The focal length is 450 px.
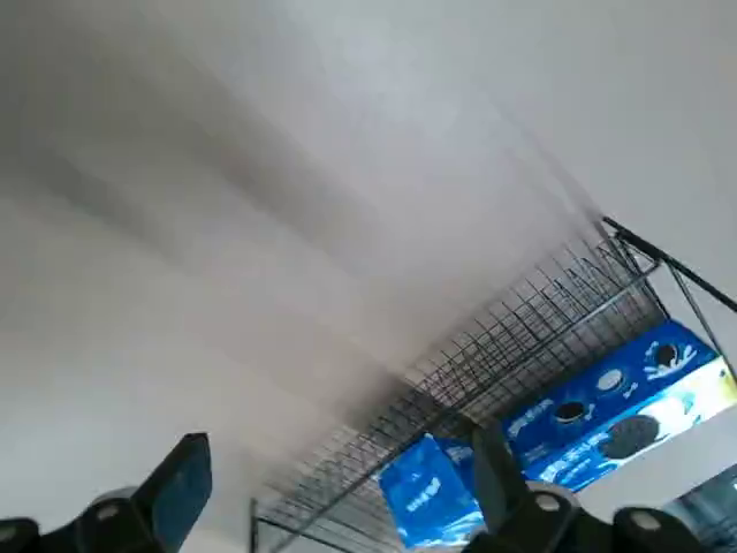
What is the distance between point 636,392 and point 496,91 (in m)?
0.25

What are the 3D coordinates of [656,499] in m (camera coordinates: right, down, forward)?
(0.343, 0.264, 0.529)

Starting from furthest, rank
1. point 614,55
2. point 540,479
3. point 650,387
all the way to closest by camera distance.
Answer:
point 540,479 > point 650,387 > point 614,55

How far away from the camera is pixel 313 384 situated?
14.20 inches

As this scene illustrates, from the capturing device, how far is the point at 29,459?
35.0cm

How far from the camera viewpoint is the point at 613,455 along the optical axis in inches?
14.24

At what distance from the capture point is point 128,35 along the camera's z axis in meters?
0.23

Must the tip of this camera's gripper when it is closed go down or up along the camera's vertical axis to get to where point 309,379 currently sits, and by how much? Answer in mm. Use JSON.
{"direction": "down", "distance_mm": 26}

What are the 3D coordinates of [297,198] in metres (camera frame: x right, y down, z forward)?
(-0.046, -0.050, 0.282)

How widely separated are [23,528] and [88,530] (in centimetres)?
1.5

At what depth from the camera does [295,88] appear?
25.0 centimetres

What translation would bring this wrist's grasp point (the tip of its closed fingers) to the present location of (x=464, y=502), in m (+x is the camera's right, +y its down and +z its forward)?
(0.069, 0.089, 0.128)

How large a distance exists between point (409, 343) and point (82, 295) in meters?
0.23

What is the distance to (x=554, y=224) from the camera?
1.054ft

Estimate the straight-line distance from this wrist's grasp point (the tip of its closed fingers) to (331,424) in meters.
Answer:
0.24

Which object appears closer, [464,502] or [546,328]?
[464,502]

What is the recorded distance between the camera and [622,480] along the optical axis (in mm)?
497

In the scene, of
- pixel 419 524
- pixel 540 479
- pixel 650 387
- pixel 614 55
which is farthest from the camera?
pixel 540 479

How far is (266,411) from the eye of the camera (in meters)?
0.37

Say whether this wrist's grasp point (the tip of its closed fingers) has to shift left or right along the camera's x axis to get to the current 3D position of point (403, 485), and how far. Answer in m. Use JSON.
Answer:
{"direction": "right", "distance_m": 0.032}

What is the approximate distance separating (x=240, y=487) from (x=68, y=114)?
1.088 feet

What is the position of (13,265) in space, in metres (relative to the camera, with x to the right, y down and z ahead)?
(-0.221, -0.008, 0.274)

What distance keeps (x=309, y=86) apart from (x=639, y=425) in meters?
0.35

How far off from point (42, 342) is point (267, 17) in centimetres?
25.9

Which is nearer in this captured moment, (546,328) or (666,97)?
(666,97)

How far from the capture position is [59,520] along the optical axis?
1.277ft

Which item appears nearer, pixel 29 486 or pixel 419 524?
pixel 419 524
